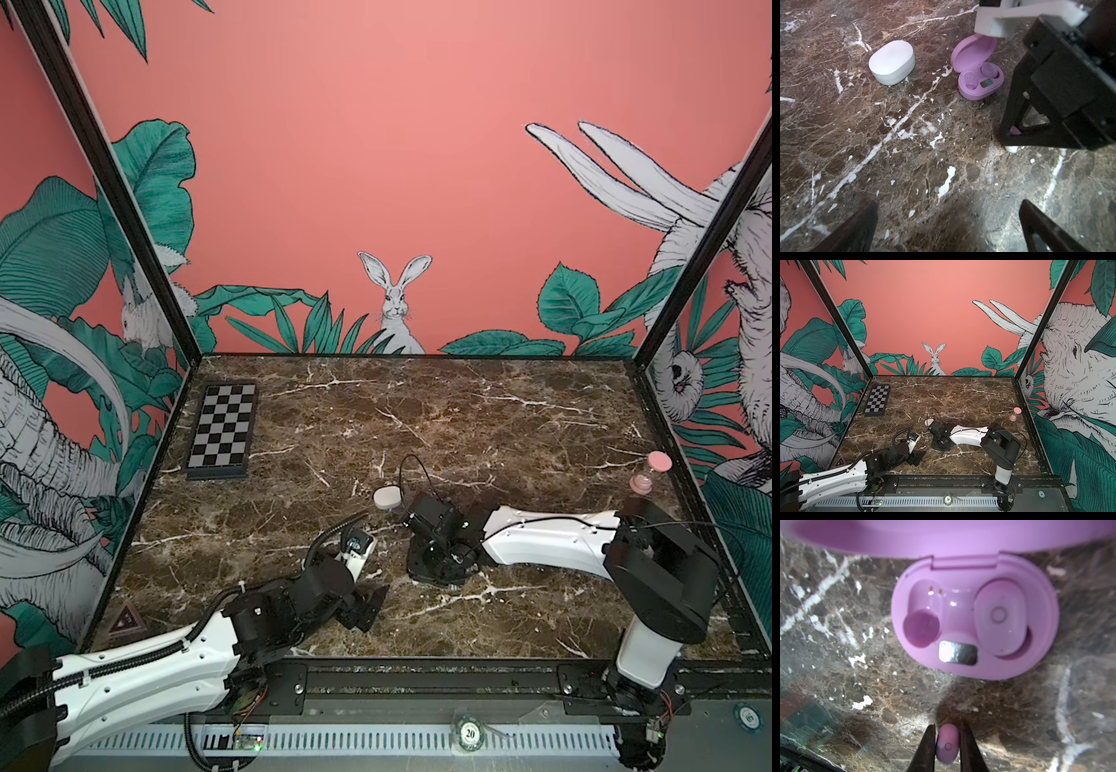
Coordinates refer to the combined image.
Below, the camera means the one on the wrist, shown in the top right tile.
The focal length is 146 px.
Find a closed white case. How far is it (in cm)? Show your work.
Position in the image: (892, 62)
Endpoints: (874, 76), (912, 48)
Apparent size = √((912 - 874)² + (76 - 48)²) = 47 px
Physical size ≈ 5.8 cm
Depth = focal length · physical size / apparent size = 146 · 5.8 / 47 = 18.0 cm
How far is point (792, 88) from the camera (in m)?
0.188
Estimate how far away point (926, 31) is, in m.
0.235
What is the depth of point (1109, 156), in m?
0.164
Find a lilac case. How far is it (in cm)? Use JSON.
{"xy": [981, 82], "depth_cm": 17.7}
